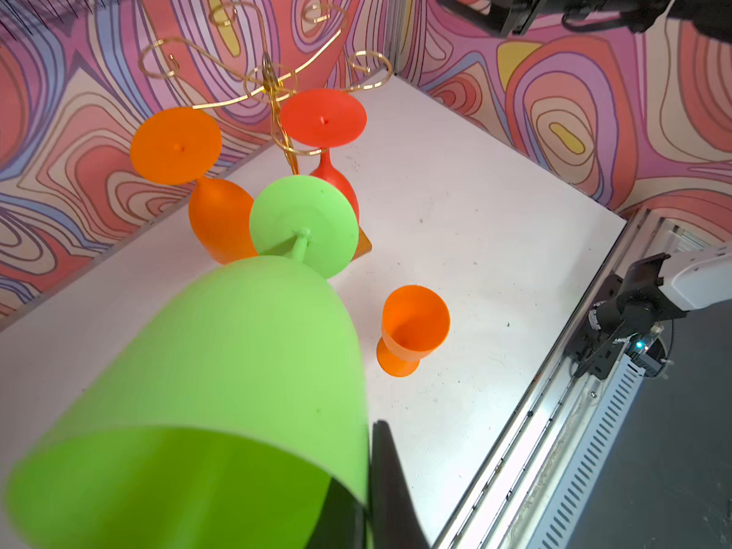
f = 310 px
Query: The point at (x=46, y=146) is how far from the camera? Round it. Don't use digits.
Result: Forty-four centimetres
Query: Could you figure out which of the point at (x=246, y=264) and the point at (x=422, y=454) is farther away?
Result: The point at (x=422, y=454)
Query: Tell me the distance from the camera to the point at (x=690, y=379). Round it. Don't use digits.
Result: Fifty-three centimetres
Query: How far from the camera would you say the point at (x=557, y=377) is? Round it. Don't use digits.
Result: Fifty-three centimetres
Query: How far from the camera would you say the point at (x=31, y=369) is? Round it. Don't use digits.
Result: Forty-eight centimetres
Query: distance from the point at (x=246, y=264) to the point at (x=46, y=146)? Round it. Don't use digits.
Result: Fifty-nine centimetres
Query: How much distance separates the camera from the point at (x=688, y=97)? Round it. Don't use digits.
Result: Fifty-four centimetres
